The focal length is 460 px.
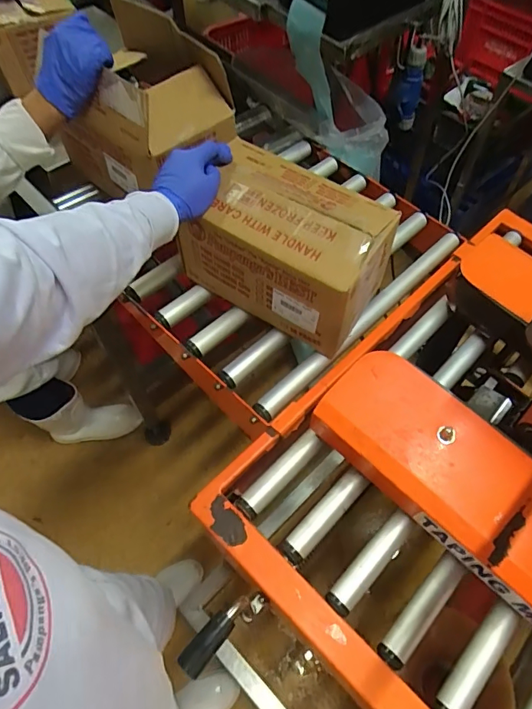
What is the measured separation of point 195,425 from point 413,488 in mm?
1077

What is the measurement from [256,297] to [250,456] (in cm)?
21.8

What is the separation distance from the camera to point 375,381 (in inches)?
21.83

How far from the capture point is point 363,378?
56.0 cm

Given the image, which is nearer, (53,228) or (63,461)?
(53,228)

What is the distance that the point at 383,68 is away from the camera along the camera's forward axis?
1102 mm

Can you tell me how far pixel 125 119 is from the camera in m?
0.64

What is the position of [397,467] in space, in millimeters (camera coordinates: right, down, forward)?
(149, 127, 509)

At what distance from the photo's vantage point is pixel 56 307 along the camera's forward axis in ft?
1.30

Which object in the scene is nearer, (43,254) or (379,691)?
(43,254)

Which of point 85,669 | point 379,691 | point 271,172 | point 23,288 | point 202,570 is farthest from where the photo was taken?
point 202,570

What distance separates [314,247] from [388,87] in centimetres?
96.5

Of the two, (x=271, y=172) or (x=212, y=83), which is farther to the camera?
(x=212, y=83)

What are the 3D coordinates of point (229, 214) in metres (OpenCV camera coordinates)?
(-0.046, -0.181, 0.603)

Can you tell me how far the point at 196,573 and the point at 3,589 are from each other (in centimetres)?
115.0

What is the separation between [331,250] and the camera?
1.821ft

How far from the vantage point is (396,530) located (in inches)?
21.53

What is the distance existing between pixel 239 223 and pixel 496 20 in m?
1.94

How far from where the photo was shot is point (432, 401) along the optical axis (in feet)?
1.75

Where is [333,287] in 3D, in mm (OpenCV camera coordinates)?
(80, -79, 538)

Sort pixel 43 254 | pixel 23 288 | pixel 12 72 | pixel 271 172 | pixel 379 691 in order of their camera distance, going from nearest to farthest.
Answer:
pixel 23 288
pixel 43 254
pixel 379 691
pixel 271 172
pixel 12 72

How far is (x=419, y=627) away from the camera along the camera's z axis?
1.620 ft

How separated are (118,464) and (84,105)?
1018mm
